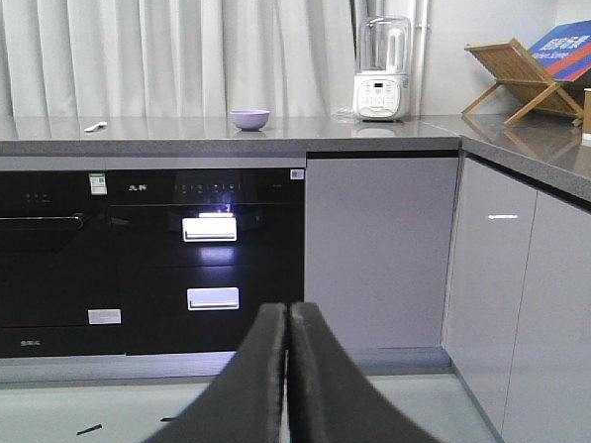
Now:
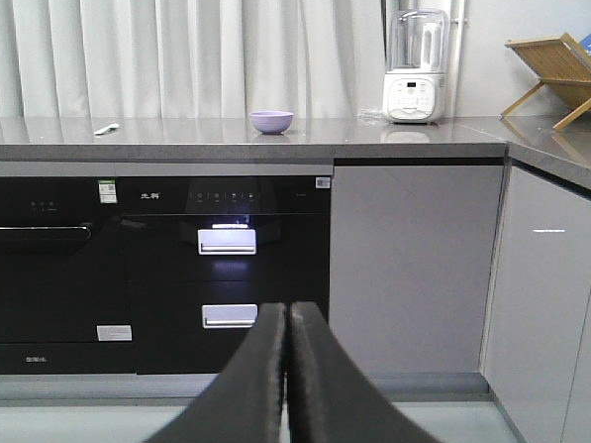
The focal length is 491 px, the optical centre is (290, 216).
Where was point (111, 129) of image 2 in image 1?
[99, 126]
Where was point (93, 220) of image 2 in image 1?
[85, 211]
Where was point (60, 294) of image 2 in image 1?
[54, 281]
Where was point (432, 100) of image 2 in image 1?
[397, 99]
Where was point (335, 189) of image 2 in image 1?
[308, 180]
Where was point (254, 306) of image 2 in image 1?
[236, 289]
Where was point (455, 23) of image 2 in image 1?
[419, 28]
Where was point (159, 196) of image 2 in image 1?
[146, 188]
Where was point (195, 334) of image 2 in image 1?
[181, 316]
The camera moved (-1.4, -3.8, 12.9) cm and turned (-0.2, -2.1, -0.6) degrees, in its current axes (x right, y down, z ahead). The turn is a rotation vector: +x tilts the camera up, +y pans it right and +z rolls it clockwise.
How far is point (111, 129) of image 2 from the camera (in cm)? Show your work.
Match in image 1: (99, 126)
Lens distortion: small
With the camera's turn undone = (99, 126) rotated by (0.2, 2.1, 0.6) degrees = (120, 124)
Shift in x = 120 - 111 = 9 px, too small to triangulate
Depth by eye: about 156.1 cm
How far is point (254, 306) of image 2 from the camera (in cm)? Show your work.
Match in image 1: (236, 289)
Lens distortion: small
With the camera's turn undone = (236, 289) rotated by (0.2, 2.1, 0.6) degrees = (253, 287)
Shift in y = 287 - 306 = -19 px
Pixels from centre = 287 - 216 = 71 px
Depth = (focal length * move down - pixels from centre * move ahead) / shift = (491 * (-3.8) - 71 * 12.9) / (-19) = (-1865.8 - 915.9) / (-19) = -2781.7 / (-19) = 146.4 cm
